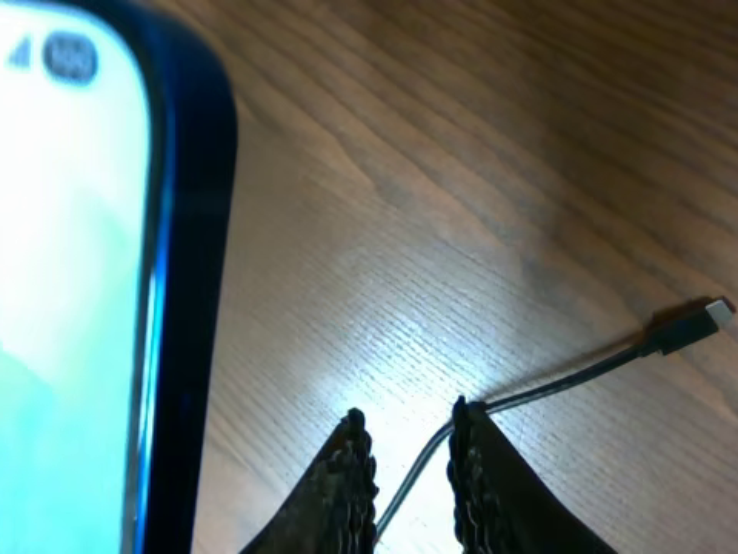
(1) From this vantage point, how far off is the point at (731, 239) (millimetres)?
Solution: 179 millimetres.
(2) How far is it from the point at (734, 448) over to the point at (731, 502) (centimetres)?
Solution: 2.2 centimetres.
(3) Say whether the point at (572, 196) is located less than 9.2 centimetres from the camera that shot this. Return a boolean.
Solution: False
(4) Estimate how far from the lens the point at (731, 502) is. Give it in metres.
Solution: 0.185 metres.
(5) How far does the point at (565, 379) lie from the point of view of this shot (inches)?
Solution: 8.3 inches.
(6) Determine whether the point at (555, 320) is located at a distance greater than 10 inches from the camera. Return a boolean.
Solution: False
